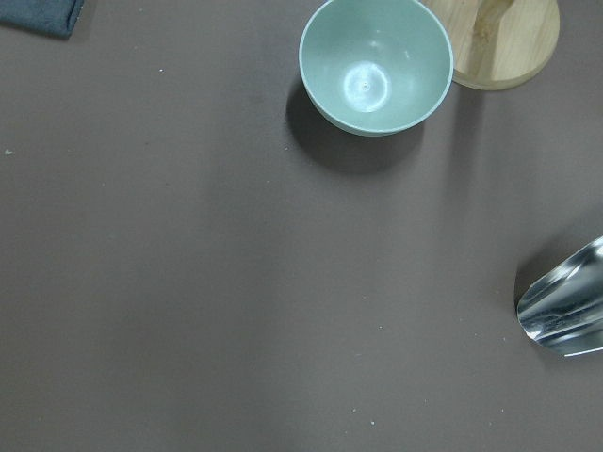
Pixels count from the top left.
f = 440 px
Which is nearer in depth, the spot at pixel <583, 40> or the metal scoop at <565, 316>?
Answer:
metal scoop at <565, 316>
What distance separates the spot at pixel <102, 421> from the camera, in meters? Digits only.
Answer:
0.37
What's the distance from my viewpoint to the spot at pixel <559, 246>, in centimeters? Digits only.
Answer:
41
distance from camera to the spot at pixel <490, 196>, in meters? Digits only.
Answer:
0.41
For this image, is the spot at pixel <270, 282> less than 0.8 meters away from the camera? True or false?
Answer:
true
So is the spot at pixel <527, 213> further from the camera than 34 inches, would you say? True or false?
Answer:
false
